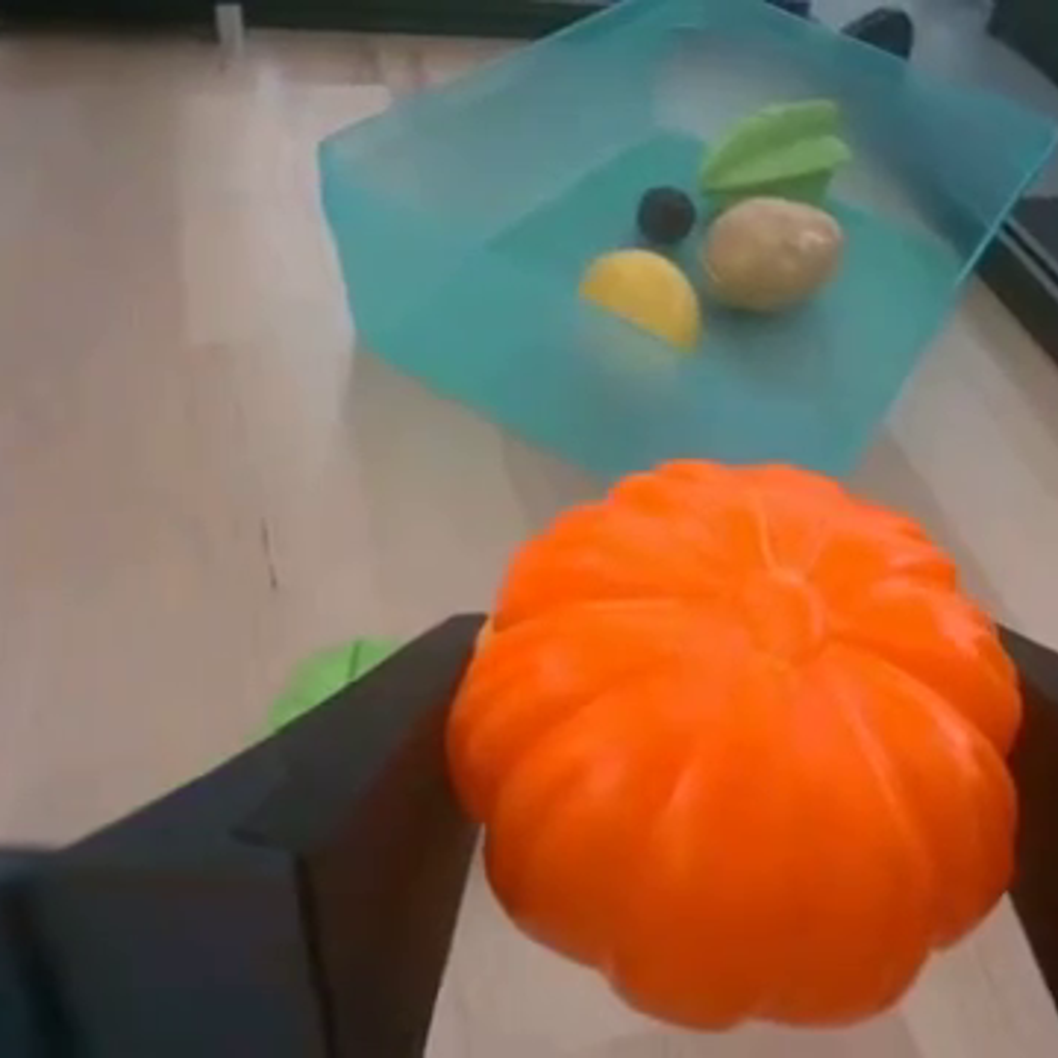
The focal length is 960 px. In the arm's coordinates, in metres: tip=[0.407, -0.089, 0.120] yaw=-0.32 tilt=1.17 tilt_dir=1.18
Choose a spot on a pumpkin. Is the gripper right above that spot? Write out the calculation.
Pumpkin: pixel (733, 733)
Where the gripper would land: (715, 682)
Gap right in the picture ~ -0.006 m
Gap up in the picture ~ -0.023 m
Picture right, in the arm's axes = (cos(yaw), sin(yaw)) = (cos(-0.32), sin(-0.32)) = (0.949, -0.315)
Picture up, in the arm's axes = (-sin(yaw), cos(yaw)) = (0.315, 0.949)
Move = gap right * picture right + gap up * picture up = -0.006 * (0.949, -0.315) + (-0.023) * (0.315, 0.949) = (-0.013, -0.020) m
Target = tip + move = (0.407, -0.089) + (-0.013, -0.020) = (0.394, -0.109) m
Length of the move = sqrt((-0.013)**2 + (-0.020)**2) = 0.024 m
Lined up (within 0.02 m)? 0.024 >= 0.02, so no
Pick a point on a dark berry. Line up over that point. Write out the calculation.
Dark berry: pixel (665, 216)
Where the gripper would land: (715, 682)
Gap right in the picture ~ 0.022 m, ignoring height (the point only appears left of the landing spot because of the viewpoint)
Gap up in the picture ~ 0.299 m
Picture right, in the arm's axes = (cos(yaw), sin(yaw)) = (cos(-0.32), sin(-0.32)) = (0.949, -0.315)
Picture up, in the arm's axes = (-sin(yaw), cos(yaw)) = (0.315, 0.949)
Move = gap right * picture right + gap up * picture up = 0.022 * (0.949, -0.315) + 0.299 * (0.315, 0.949) = (0.115, 0.277) m
Target = tip + move = (0.407, -0.089) + (0.115, 0.277) = (0.522, 0.188) m
Length of the move = sqrt(0.115**2 + 0.277**2) = 0.300 m
Lined up to begin with (within 0.02 m)? 0.300 >= 0.02, so no
